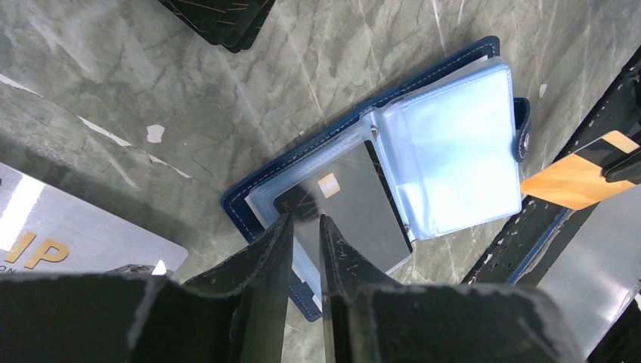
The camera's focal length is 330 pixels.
(1) Give the range difference of the chip at <329, 185> relative to the point at <208, 92>. Use a full sentence.
Solution: Compared with the point at <208, 92>, the chip at <329, 185> is farther from the lens by 2.9 cm.
(2) What depth does the camera see the point at <453, 147> at? Use a full sentence.
Solution: The camera's distance to the point at <453, 147> comes out to 16.4 cm.
(3) i need the depth for the point at <338, 290>
Use a full sentence.
Solution: From the lens, the point at <338, 290> is about 6.9 cm away.
(4) Is the distance from the camera to the silver card at <75, 234> greater than the distance to the point at <417, 129>? Answer yes or no.
Solution: No
(5) How far off is the point at <596, 236> from whoever took this picture? Use a full sentence.
Solution: The camera sees the point at <596, 236> at a depth of 37.8 cm.
